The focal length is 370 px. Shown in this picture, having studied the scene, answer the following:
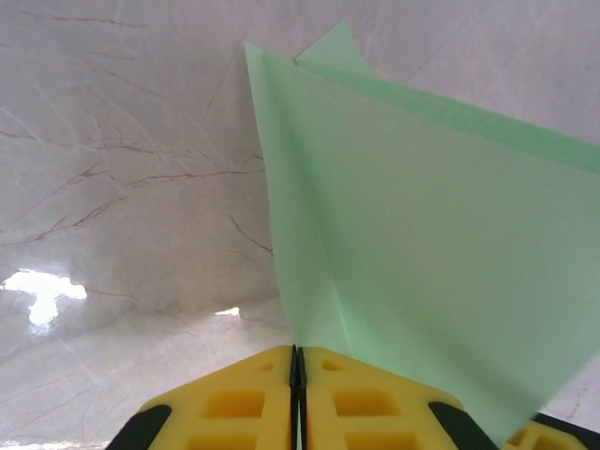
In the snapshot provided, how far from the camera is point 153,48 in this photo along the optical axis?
8.0 cm

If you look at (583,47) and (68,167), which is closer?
(68,167)

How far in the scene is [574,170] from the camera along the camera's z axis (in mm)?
130

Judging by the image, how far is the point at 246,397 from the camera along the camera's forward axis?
0.228 feet

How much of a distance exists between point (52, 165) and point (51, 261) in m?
0.023

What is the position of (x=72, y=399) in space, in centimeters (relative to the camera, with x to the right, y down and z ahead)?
(-6.1, 4.8, 10.0)

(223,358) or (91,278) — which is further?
(223,358)

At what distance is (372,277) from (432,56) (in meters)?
0.069

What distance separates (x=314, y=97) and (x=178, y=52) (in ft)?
0.115

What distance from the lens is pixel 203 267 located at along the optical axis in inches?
3.95

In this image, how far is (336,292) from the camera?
12.2cm

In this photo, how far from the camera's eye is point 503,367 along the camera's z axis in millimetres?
155

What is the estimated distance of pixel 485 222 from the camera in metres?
0.128

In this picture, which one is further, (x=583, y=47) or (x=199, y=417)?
(x=583, y=47)

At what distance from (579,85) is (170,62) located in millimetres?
132

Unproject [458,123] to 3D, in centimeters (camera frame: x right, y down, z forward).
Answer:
(5.1, -3.2, 11.3)

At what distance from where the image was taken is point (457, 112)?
111 mm

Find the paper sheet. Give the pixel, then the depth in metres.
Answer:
(412, 244), 0.122 metres
